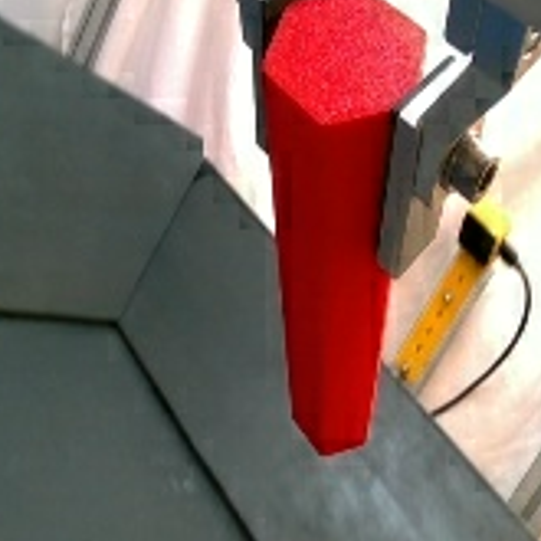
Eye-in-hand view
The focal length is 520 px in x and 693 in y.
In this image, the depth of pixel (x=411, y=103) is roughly 111 millimetres.
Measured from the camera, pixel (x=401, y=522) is 474 millimetres away.
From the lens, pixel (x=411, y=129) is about 108 millimetres away.
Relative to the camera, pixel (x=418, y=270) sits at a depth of 651 millimetres.
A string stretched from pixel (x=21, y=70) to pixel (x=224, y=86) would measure 394 millimetres.
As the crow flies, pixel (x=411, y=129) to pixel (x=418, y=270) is 566 millimetres.
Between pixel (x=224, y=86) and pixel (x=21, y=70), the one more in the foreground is pixel (x=21, y=70).
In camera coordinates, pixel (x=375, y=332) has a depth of 171 millimetres.
